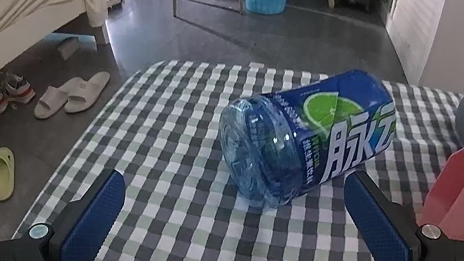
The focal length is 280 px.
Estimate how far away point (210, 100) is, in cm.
26.9
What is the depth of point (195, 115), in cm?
25.2
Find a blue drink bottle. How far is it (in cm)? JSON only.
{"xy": [308, 138], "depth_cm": 14.5}
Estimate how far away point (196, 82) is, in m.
0.292
